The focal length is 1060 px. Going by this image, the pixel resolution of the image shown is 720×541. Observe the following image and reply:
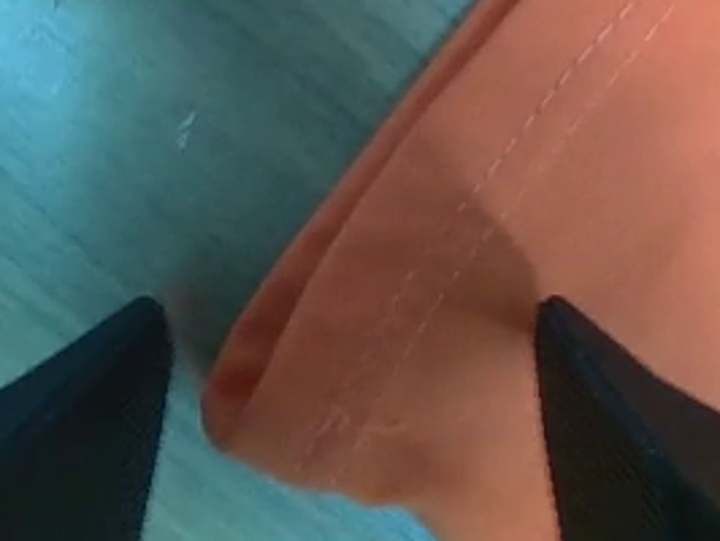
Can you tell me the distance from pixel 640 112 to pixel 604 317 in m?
0.03

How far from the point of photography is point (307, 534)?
173 mm

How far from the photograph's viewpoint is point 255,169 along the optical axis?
0.483ft

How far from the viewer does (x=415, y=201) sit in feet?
0.49

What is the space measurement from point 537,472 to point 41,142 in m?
0.08

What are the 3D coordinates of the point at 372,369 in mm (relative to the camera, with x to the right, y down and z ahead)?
(2, 15, 160)

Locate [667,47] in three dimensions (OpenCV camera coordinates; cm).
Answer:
(4.2, -3.0, 14.1)

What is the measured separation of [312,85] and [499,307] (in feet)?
0.14

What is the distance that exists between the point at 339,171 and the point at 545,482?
58 millimetres

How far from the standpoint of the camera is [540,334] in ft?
0.45

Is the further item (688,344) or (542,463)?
(688,344)

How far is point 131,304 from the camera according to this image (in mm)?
144

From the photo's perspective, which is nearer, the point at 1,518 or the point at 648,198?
the point at 1,518

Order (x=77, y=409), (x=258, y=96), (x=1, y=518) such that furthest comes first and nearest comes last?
(x=258, y=96) → (x=77, y=409) → (x=1, y=518)

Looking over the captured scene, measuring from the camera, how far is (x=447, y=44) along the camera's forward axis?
0.462ft

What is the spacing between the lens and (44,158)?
0.15 meters

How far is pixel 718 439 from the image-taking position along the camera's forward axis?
0.312ft

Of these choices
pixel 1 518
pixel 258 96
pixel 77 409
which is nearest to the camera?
pixel 1 518

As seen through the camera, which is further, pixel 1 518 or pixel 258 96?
pixel 258 96

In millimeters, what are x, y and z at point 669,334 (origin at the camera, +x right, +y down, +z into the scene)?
(47, 10, 160)

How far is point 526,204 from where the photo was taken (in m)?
0.15

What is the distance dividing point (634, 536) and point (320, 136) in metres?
0.09
